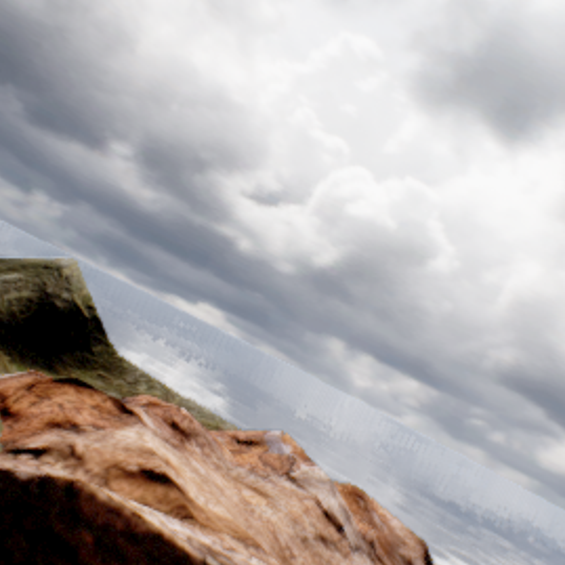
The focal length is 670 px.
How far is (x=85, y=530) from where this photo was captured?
37.8ft

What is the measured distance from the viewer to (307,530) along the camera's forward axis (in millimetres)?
20179

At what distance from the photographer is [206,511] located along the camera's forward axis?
1489 centimetres

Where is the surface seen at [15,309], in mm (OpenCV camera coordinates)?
(-12243, 1262, 30411)

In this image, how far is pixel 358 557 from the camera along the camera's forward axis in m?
23.8

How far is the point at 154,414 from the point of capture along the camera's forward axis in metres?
19.4

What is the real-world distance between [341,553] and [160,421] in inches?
287

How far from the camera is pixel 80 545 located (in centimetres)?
1138

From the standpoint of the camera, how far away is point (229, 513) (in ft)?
54.3

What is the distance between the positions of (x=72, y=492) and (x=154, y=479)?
2.51m

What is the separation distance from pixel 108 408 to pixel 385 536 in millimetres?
16149

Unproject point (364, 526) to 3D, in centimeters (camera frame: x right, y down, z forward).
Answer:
(316, 948, 2655)

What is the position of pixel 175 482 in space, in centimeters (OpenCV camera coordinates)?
(-232, 430, 1453)

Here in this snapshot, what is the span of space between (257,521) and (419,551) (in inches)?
591

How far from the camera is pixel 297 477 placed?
23.3m

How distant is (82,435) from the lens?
611 inches

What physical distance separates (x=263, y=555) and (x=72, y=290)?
72.0 ft
